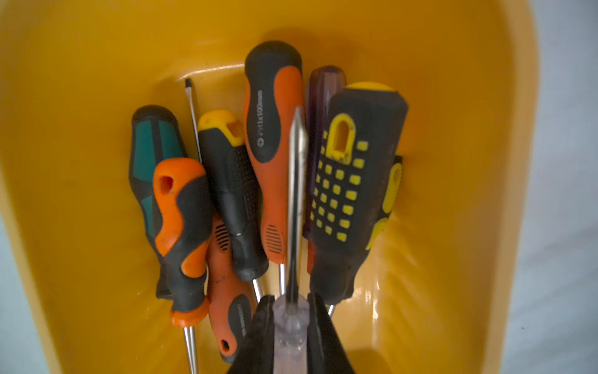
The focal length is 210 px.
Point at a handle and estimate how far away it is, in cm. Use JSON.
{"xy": [181, 191], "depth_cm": 9.6}
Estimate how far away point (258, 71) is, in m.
0.094
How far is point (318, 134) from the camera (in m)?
0.104
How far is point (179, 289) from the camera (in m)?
0.105
